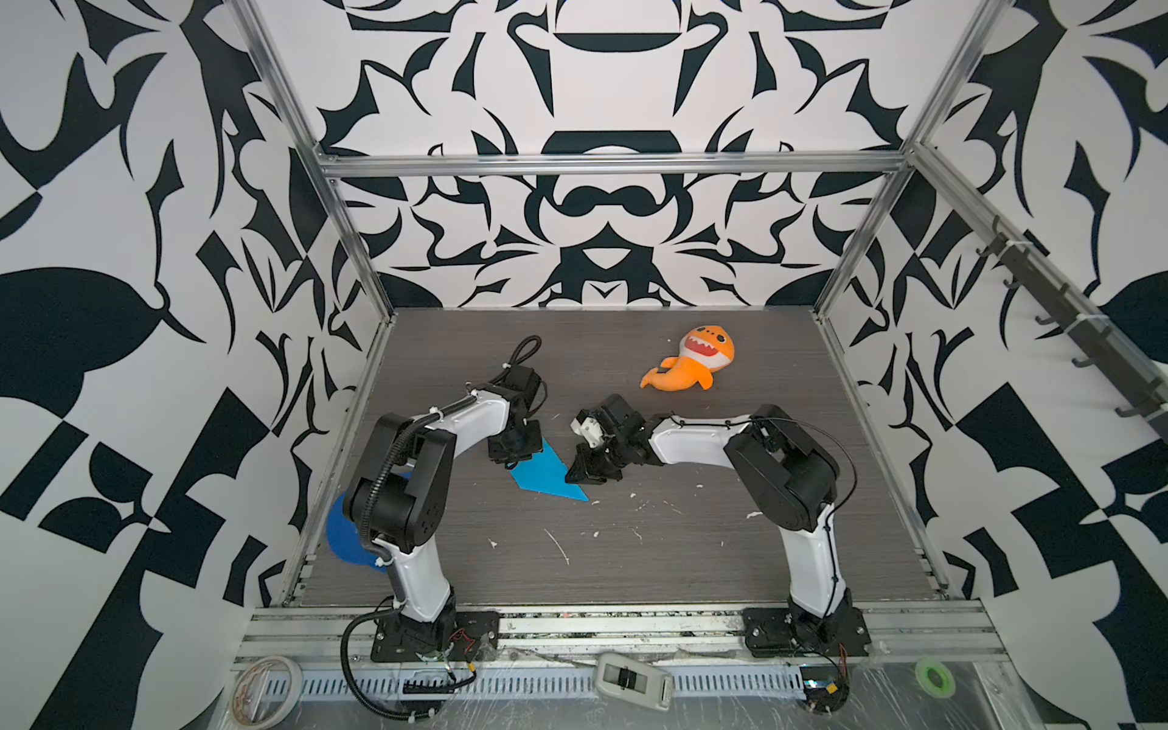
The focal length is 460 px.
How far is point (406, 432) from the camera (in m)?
0.542
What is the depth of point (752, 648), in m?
0.740
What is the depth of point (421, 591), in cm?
59.4
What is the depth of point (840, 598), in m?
0.653
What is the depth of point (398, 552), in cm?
52.6
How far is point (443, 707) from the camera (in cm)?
69.1
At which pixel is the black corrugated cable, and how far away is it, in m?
(353, 686), 0.685 m
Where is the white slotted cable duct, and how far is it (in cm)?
(535, 685), 71.4 cm
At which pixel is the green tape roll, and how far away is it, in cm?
(947, 688), 70.5 cm
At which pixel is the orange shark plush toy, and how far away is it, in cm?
(703, 350), 104.8 cm
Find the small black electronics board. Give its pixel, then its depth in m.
(826, 687), 0.717 m
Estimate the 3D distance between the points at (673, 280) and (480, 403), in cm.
74.3
